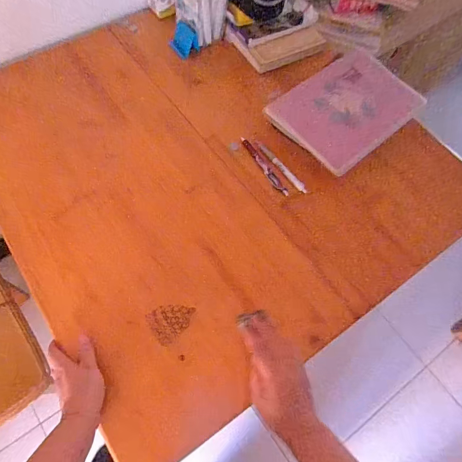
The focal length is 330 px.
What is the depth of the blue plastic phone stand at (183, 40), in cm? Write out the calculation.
Endpoints: (184, 21), (184, 59)
Physical size ≈ 8.3 cm
Size in the image = 59 − 21 = 38 px
Distance = focal length × physical size ÷ size in the image = 330 × 8.3 ÷ 38 = 72.1 cm
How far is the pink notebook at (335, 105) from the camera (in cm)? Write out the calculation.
Endpoints: (300, 146), (391, 71)
Physical size ≈ 22.2 cm
Size in the image = √((391 − 300)² + (146 − 71)²) = 118 px
Distance = focal length × physical size ÷ size in the image = 330 × 22.2 ÷ 118 = 62.1 cm
